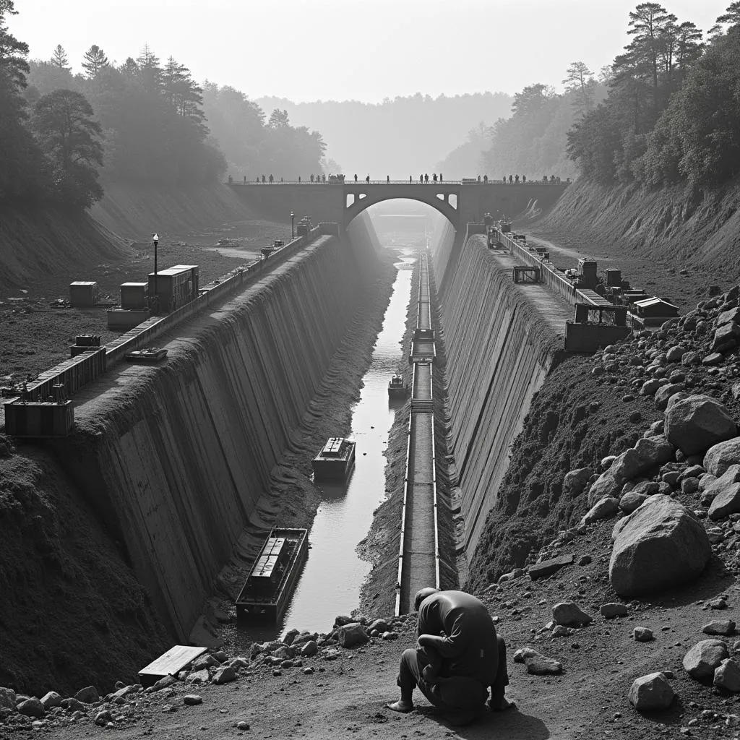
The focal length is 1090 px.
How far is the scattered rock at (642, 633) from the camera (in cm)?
1595.3
